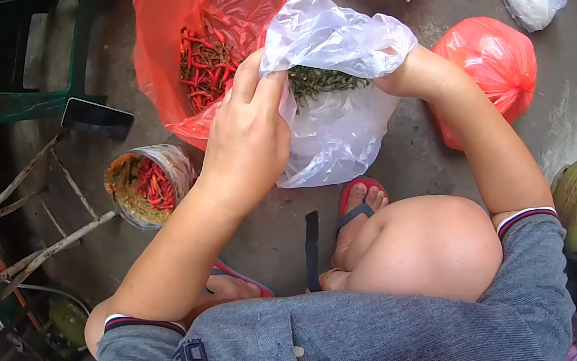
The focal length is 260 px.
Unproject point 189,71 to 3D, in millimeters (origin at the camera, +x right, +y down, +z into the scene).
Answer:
(-193, -212, 455)

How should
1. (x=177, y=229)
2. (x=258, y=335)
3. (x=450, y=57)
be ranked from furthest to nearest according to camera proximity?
(x=450, y=57) → (x=177, y=229) → (x=258, y=335)

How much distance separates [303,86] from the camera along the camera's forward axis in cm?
40.2

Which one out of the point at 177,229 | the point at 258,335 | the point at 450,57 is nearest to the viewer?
the point at 258,335

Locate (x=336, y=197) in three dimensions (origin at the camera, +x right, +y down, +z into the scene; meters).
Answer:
(0.101, 0.036, 0.542)

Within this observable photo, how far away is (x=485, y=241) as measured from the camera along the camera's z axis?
17.6 cm

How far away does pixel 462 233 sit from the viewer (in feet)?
0.61

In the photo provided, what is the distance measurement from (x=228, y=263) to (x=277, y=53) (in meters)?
0.56

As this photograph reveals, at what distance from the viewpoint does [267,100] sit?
195 mm

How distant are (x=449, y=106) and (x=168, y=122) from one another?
0.30m

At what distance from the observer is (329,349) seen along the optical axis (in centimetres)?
16.4

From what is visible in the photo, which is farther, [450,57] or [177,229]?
[450,57]

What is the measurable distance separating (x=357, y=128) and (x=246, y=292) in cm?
46.3

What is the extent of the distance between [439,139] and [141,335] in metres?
0.59

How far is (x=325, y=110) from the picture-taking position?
386 millimetres

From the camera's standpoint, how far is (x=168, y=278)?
209mm

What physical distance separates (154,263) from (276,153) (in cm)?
15.2

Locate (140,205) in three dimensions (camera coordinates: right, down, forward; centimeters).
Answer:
(-26.9, 5.0, 42.5)

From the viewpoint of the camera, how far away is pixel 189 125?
27.9 cm

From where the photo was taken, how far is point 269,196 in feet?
1.84

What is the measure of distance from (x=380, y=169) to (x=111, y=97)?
24.50 inches
